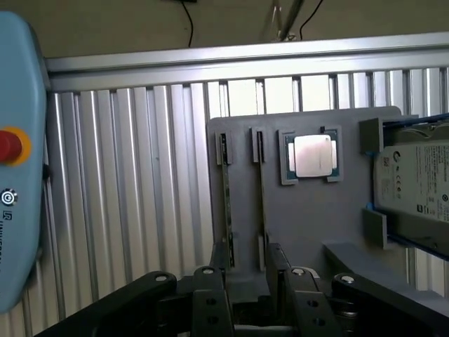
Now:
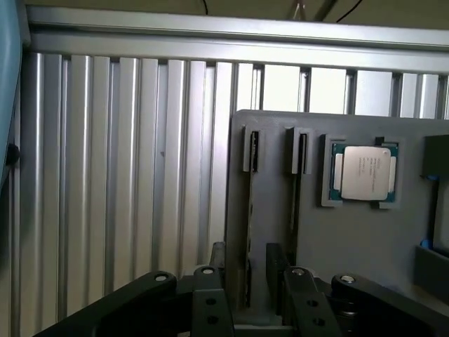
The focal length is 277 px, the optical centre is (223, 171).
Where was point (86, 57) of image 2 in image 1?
[91, 91]
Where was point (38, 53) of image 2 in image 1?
[56, 93]
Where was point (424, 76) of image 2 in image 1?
[354, 74]
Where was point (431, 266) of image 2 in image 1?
[371, 221]
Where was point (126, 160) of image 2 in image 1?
[130, 166]
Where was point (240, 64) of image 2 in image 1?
[208, 83]
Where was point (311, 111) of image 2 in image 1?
[267, 112]
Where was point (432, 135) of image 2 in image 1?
[364, 120]
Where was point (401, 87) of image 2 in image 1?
[337, 85]
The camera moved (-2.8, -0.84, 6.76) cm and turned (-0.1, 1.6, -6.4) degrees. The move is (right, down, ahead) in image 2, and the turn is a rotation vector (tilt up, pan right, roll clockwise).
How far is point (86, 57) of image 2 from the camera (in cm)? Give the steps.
Match in image 1: (91, 91)
Lens distortion: small
Corrected for the turn = (91, 91) rotated by (0.1, -1.6, 6.4) degrees = (91, 75)
Disparity in y = 75 - 57 = 18 px
Pixels from centre = 75 - 171 = -96 px
Depth = (focal length * move down - pixels from centre * move ahead) / disparity = (277 * (-0.84) - (-96) * 6.76) / 18 = (-232.68 - (-648.96)) / 18 = 416.28 / 18 = 23.1 cm
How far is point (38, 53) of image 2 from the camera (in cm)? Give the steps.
Match in image 1: (56, 93)
Lens distortion: small
Corrected for the turn = (56, 93) rotated by (0.1, -1.6, 6.4) degrees = (55, 72)
Disparity in y = 72 - 53 = 19 px
Pixels from centre = 72 - 171 = -99 px
Depth = (focal length * move down - pixels from centre * move ahead) / disparity = (277 * (-0.84) - (-99) * 6.76) / 19 = (-232.68 - (-669.24)) / 19 = 436.56 / 19 = 23.0 cm
